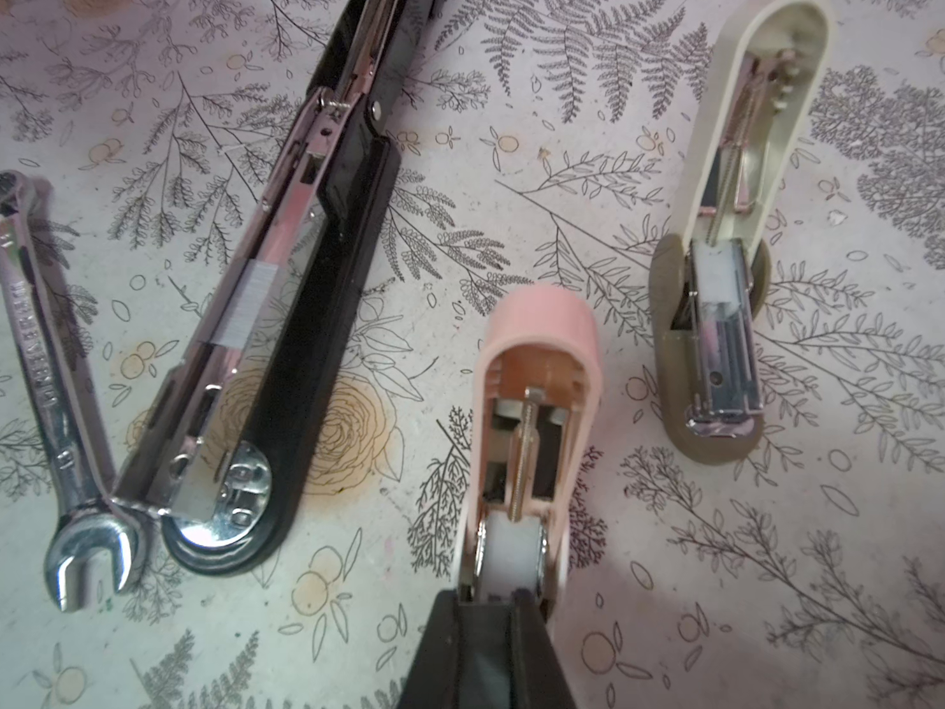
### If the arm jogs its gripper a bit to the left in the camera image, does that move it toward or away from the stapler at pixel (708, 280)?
away from

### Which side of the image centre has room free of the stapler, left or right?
left

